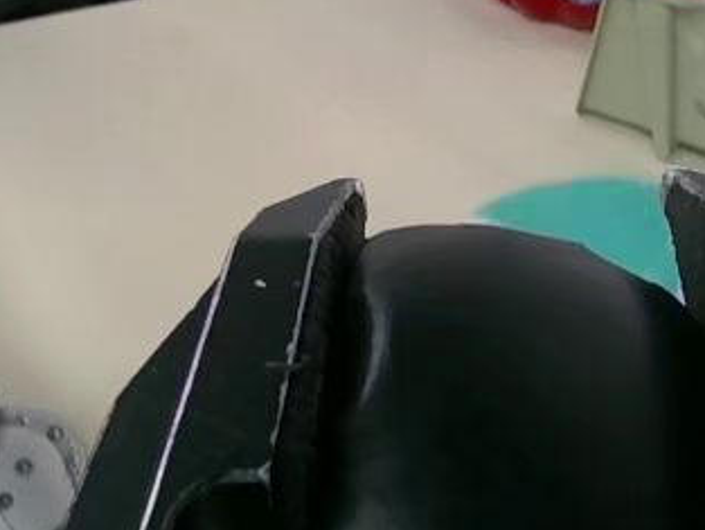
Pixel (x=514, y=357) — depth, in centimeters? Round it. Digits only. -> 7
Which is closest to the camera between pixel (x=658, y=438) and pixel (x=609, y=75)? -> pixel (x=658, y=438)
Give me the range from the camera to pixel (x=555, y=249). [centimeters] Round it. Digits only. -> 9
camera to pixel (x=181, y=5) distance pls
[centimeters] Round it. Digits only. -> 83
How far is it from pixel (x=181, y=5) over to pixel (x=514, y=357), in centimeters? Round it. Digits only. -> 82
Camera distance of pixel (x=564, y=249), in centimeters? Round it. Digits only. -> 9
